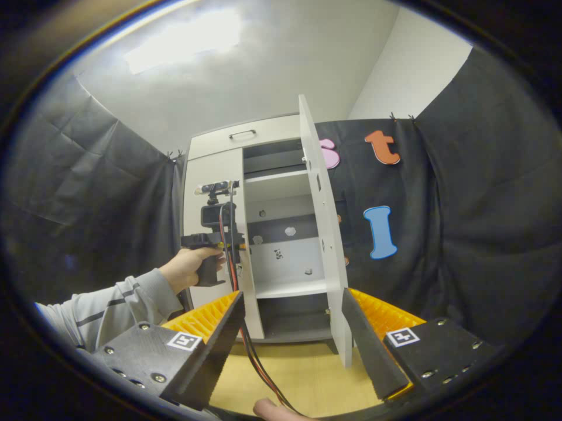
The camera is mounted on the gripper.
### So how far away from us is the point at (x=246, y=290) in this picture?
~52.5 cm

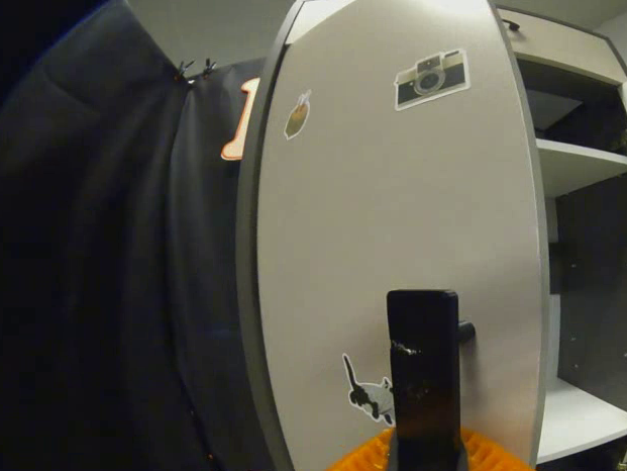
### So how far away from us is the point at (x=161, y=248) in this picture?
~33.9 cm

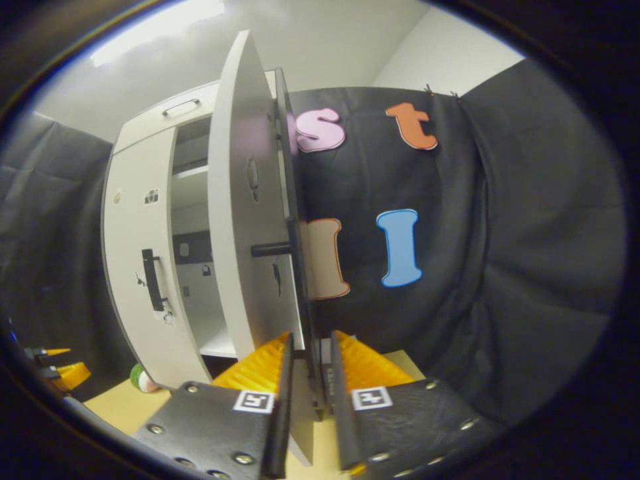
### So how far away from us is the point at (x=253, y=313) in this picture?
~11.7 cm

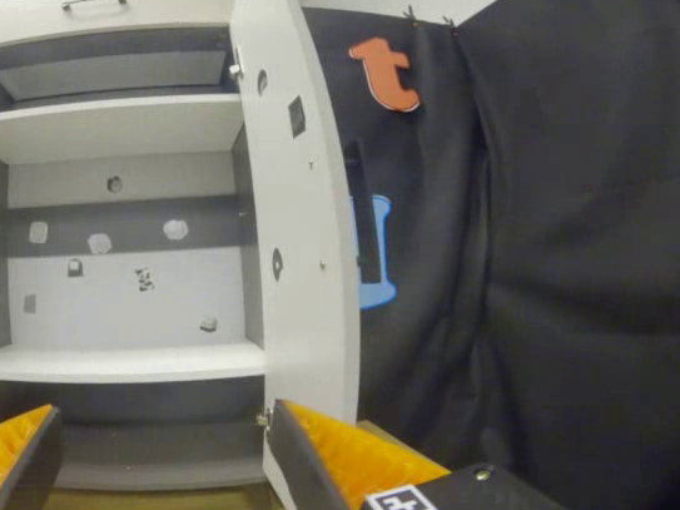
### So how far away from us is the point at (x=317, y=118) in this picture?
~31.7 cm

